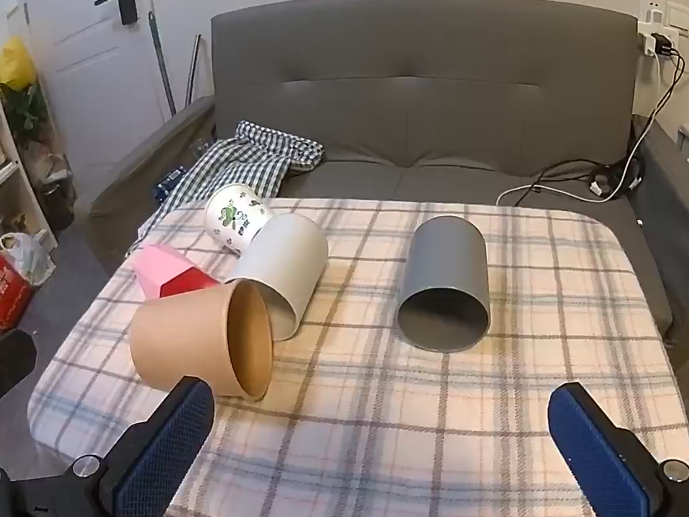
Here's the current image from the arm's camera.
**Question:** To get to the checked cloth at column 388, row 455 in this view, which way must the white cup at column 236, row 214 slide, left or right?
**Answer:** right

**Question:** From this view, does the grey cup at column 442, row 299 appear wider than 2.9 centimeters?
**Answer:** yes

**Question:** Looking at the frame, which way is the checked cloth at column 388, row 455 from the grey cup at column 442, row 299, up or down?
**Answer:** down

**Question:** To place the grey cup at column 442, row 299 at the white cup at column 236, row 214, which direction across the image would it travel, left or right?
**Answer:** left

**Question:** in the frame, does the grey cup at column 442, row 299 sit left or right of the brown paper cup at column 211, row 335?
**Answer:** right

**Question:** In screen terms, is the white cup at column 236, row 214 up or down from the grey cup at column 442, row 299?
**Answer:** up

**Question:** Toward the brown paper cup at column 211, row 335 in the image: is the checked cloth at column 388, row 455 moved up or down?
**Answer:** up

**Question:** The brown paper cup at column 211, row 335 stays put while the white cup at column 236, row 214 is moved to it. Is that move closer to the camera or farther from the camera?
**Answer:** closer

